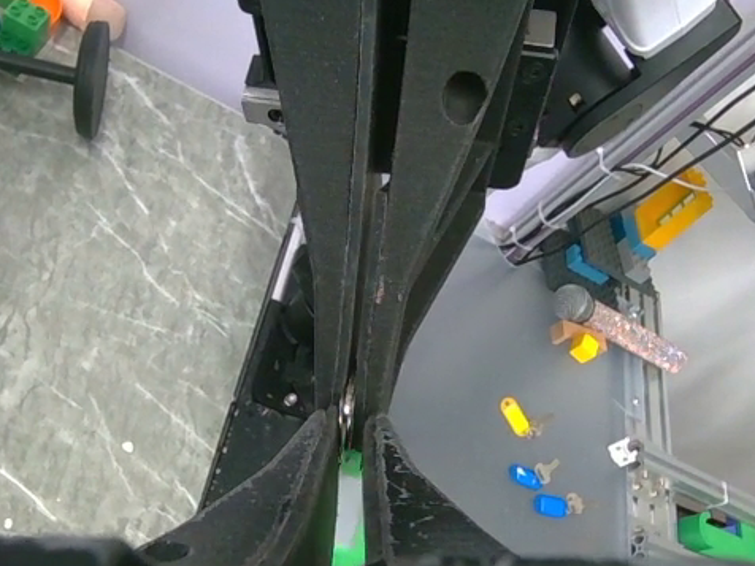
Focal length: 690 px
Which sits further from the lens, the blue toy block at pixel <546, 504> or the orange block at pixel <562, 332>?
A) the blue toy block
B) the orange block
B
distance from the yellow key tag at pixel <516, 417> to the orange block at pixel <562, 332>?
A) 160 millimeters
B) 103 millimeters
A
